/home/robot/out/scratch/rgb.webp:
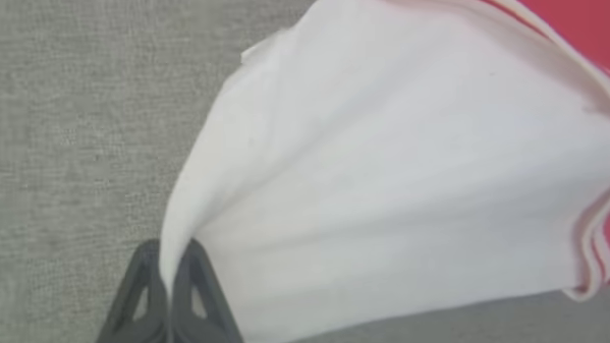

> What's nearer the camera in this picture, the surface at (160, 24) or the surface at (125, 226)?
the surface at (125, 226)
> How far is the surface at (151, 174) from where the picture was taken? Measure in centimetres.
17.1 cm
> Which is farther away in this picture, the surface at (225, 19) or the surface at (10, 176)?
the surface at (225, 19)
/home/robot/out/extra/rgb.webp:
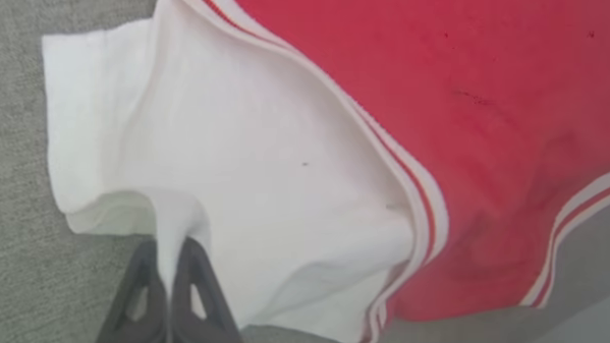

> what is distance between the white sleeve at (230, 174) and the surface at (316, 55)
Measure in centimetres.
4.9 cm
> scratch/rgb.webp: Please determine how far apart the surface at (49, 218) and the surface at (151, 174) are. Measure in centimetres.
3.8 cm
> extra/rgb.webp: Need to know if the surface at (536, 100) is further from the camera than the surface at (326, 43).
yes
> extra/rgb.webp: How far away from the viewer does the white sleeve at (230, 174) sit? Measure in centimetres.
15.1 cm
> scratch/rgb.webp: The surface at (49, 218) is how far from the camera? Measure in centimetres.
15.5 cm
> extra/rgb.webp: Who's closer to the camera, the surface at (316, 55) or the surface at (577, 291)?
the surface at (316, 55)
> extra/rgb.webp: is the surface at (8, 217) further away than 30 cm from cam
no
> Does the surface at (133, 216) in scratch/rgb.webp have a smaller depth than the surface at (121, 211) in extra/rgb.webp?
no
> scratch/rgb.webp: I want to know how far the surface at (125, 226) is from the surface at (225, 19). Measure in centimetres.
9.4 cm
